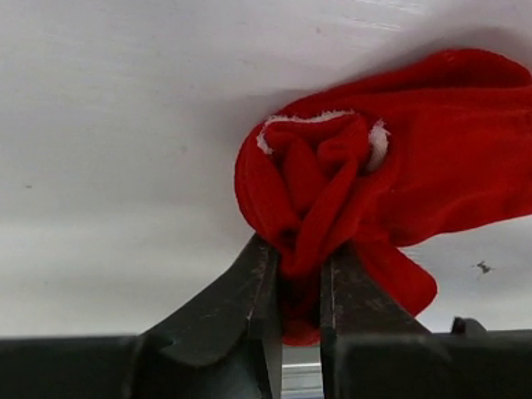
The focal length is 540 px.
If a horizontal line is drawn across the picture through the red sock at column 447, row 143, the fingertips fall below it.
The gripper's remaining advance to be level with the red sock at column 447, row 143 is 14 mm.
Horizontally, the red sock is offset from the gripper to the right.
